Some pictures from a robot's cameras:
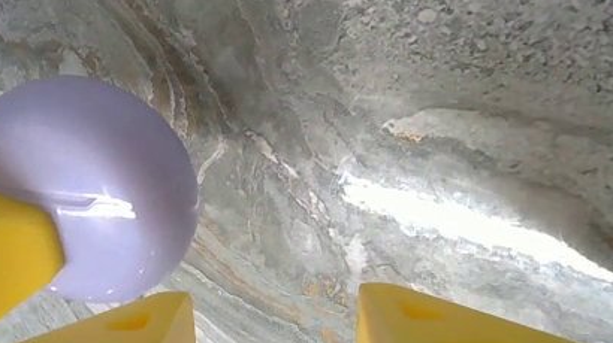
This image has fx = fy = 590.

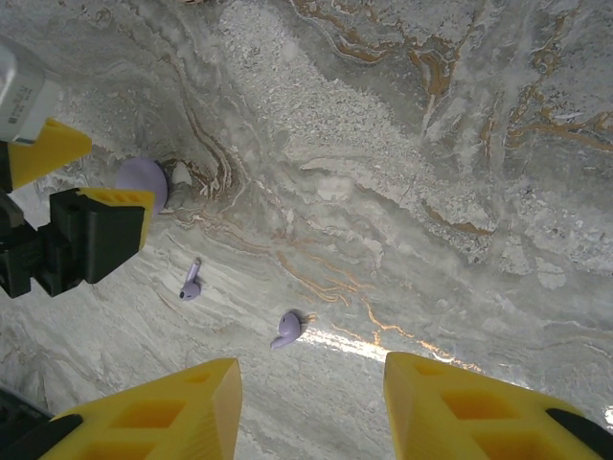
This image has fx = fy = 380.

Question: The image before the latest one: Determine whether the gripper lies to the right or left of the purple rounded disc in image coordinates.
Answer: right

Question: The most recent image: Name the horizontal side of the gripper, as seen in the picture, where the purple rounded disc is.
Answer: left

